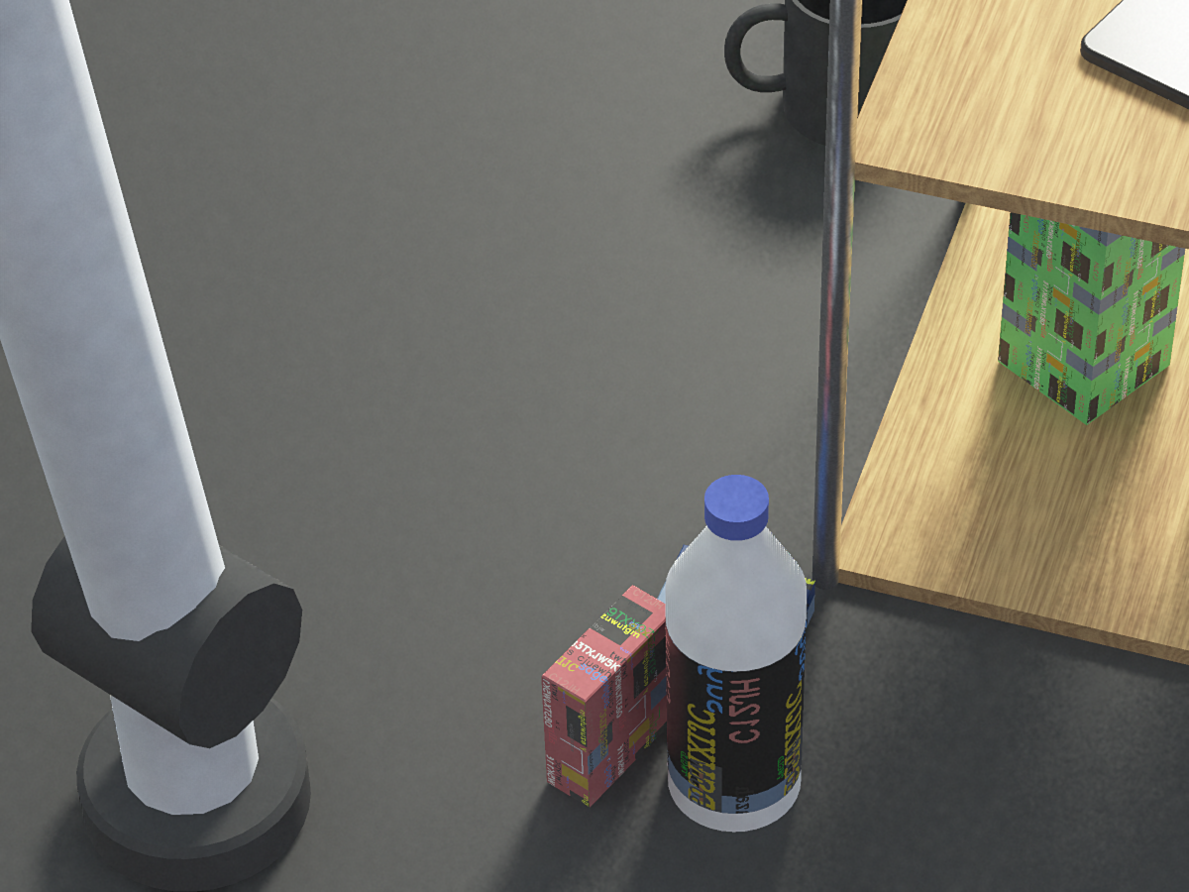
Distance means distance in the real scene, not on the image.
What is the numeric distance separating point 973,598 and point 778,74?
0.411 meters

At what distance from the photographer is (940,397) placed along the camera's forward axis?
2017mm

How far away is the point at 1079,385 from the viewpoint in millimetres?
1984

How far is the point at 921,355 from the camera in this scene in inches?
80.29

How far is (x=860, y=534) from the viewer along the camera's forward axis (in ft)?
6.394

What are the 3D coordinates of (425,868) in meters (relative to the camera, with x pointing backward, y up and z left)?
(-1.819, -0.211, 0.084)

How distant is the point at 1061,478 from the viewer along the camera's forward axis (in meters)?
1.974

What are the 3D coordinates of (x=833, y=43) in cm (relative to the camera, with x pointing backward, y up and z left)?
(-166.2, 18.4, -10.9)

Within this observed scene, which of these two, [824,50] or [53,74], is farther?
[824,50]

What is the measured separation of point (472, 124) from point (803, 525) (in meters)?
0.378

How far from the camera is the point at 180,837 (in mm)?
1792

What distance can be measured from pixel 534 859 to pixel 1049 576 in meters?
0.322

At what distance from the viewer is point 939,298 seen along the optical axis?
2070 mm

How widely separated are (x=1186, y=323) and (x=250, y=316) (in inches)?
20.99

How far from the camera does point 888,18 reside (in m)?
2.195

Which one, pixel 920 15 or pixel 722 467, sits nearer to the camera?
pixel 920 15

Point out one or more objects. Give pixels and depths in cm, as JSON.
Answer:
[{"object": "box", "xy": [606, 698], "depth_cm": 179.8}]

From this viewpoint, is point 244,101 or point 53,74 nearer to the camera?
point 53,74
